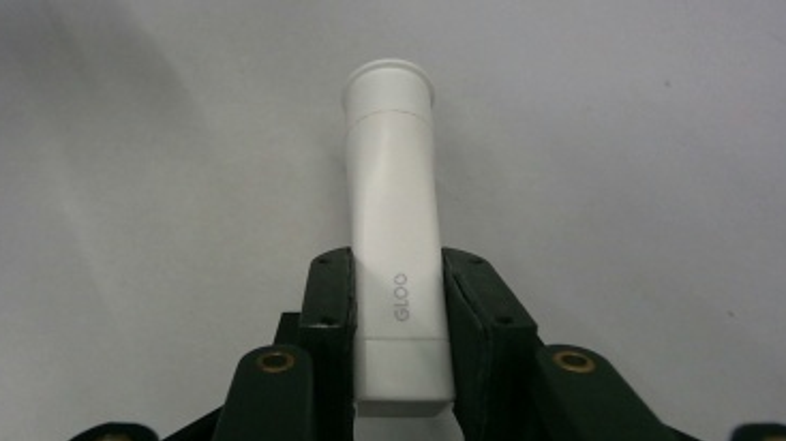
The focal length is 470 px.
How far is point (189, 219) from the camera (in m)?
0.150
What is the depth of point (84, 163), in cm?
16.4
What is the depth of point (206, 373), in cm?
12.7
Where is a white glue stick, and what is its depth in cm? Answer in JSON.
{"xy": [403, 375], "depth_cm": 7.6}
